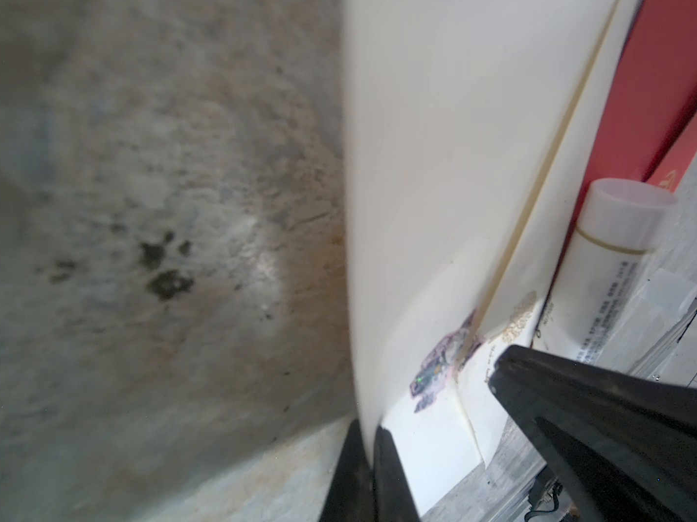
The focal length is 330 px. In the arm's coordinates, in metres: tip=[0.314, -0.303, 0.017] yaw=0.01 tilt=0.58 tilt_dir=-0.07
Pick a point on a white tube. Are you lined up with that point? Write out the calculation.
White tube: at (622, 223)
Where the gripper would land: (343, 416)
Error right in the image ≈ 0.095 m
Error up in the image ≈ 0.044 m
Image right, in the arm's axes = (cos(yaw), sin(yaw)) = (cos(0.01), sin(0.01)) = (1.000, 0.010)
Image up, in the arm's axes = (-sin(yaw), cos(yaw)) = (-0.010, 1.000)
Move = error right × image right + error up × image up = 0.095 × (1.000, 0.010) + 0.044 × (-0.010, 1.000) = (0.095, 0.045) m
Target = tip + move = (0.314, -0.303) + (0.095, 0.045) = (0.409, -0.258) m
Distance to move = √(0.095² + 0.045²) = 0.105 m
Lined up (within 0.02 m)? 0.105 ≥ 0.02, so no
